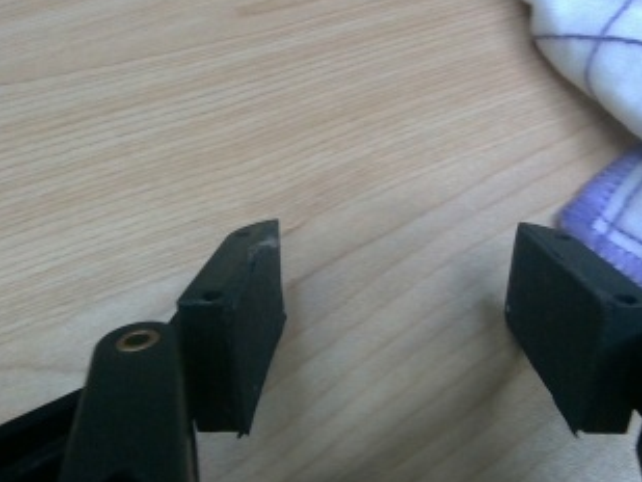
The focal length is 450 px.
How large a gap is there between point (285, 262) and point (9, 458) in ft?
0.21

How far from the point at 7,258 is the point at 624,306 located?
0.449 ft

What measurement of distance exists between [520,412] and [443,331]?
0.02 m

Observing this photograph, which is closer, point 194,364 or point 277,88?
point 194,364

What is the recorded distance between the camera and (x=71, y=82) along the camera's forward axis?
0.498 feet

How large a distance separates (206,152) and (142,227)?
2.8cm

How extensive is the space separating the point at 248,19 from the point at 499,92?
0.09 m

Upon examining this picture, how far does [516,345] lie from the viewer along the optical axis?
0.10m

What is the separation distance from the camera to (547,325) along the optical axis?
7.7 centimetres

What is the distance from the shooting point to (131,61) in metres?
0.15

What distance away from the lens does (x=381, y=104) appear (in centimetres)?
14.0

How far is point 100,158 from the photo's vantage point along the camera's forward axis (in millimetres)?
135

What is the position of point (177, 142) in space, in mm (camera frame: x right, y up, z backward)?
(-42, 29, -137)

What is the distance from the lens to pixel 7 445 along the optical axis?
0.06 metres

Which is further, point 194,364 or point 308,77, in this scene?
point 308,77

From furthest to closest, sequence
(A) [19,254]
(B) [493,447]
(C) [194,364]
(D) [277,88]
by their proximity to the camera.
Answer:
(D) [277,88]
(A) [19,254]
(B) [493,447]
(C) [194,364]

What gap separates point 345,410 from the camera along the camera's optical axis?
0.317 ft

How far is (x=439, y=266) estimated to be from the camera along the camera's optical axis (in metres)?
0.11

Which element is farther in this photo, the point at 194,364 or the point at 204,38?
the point at 204,38

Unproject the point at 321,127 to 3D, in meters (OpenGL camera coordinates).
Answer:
(0.000, 0.034, -0.136)

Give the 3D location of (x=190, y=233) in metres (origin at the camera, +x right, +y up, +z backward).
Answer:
(-0.034, 0.002, -0.121)

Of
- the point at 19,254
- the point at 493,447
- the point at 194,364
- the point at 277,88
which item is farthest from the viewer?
the point at 277,88

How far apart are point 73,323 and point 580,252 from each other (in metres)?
0.11
